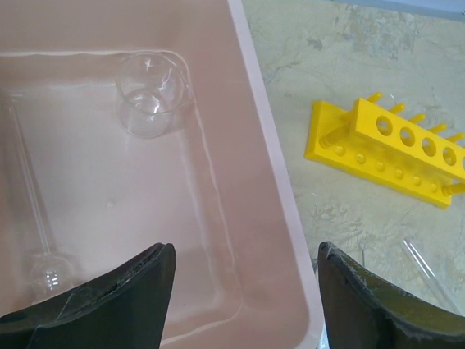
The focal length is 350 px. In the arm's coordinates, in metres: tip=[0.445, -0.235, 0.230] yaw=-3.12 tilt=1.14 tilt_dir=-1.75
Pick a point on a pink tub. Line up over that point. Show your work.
Pink tub: pixel (18, 52)
Where the gripper would land: (165, 272)
Error right in the image ~ -0.136 m
Error up in the image ~ 0.166 m
Image right, in the arm's axes = (cos(yaw), sin(yaw)) = (cos(-3.12), sin(-3.12)) = (-1.000, -0.022)
Image up, in the arm's axes = (-sin(yaw), cos(yaw)) = (0.022, -1.000)
Move = error right * image right + error up * image up = -0.136 * (-1.000, -0.022) + 0.166 * (0.022, -1.000) = (0.140, -0.163) m
Goal = tip + move = (0.445, -0.235) + (0.140, -0.163) = (0.585, -0.398) m
Distance to move = sqrt(0.140**2 + (-0.163)**2) = 0.215 m
Already lined up (within 0.02 m)? 0.215 >= 0.02, so no
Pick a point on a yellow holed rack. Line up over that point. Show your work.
Yellow holed rack: pixel (389, 163)
Where the gripper would land: (165, 272)
Error right in the image ~ 0.269 m
Error up in the image ~ 0.141 m
Image right, in the arm's axes = (cos(yaw), sin(yaw)) = (cos(-3.12), sin(-3.12)) = (-1.000, -0.022)
Image up, in the arm's axes = (-sin(yaw), cos(yaw)) = (0.022, -1.000)
Move = error right * image right + error up * image up = 0.269 * (-1.000, -0.022) + 0.141 * (0.022, -1.000) = (-0.266, -0.147) m
Goal = tip + move = (0.445, -0.235) + (-0.266, -0.147) = (0.179, -0.382) m
Distance to move = sqrt((-0.266)**2 + (-0.147)**2) = 0.304 m
Already lined up (within 0.02 m)? 0.304 >= 0.02, so no
